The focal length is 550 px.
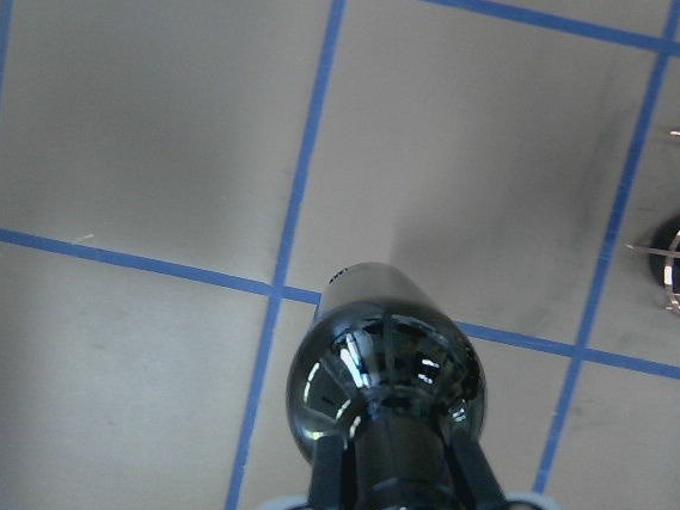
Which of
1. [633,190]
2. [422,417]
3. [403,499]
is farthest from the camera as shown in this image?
[633,190]

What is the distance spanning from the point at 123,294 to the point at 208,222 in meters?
0.090

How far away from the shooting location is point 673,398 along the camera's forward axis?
0.433 metres

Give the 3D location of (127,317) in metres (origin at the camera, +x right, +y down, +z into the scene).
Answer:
(-0.169, 0.050, 0.446)

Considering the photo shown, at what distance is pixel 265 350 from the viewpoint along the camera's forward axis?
1.456ft

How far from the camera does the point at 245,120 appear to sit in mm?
423

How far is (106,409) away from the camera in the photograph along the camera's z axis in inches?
17.96

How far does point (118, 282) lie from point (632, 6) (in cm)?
44.3

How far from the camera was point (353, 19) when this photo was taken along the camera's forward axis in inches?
16.17

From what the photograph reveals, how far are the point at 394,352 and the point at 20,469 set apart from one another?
430mm

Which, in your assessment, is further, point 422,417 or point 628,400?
point 628,400

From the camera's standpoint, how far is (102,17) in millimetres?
420

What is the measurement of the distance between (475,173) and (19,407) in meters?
0.413

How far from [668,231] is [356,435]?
0.367 m

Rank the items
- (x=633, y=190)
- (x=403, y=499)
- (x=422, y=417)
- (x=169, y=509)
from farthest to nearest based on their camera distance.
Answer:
(x=169, y=509)
(x=633, y=190)
(x=422, y=417)
(x=403, y=499)

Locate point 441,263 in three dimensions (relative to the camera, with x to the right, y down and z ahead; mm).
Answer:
(79, 7, 429)

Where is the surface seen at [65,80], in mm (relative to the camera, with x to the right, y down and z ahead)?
(-208, -132, 427)

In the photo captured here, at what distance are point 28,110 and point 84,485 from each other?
0.306 metres

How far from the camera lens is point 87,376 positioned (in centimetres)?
45.4

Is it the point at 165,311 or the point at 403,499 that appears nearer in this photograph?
the point at 403,499

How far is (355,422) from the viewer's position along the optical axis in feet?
0.544

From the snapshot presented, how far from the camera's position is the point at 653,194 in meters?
0.415
